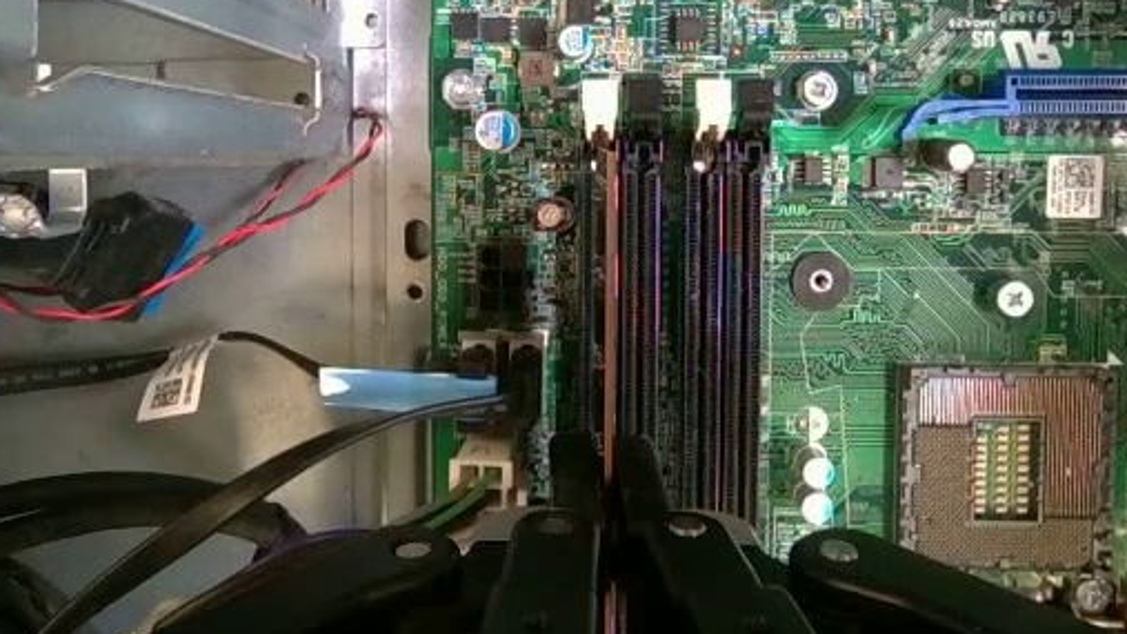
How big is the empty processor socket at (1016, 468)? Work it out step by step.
Real size ≈ 4.2 cm
Edge pixels: (903, 467), (1109, 469)
Size in the image = sqrt((1109 - 903)^2 + (469 - 467)^2) = 206 px
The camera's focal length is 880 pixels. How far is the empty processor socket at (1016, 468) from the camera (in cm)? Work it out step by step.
Distance = focal length * real size / size in the image = 880 * 4.2 / 206 = 17.9 cm
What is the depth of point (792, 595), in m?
0.10
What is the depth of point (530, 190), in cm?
18.3
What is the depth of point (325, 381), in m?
0.17
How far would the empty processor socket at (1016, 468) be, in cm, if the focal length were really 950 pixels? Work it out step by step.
Distance = focal length * real size / size in the image = 950 * 4.2 / 206 = 19.4 cm
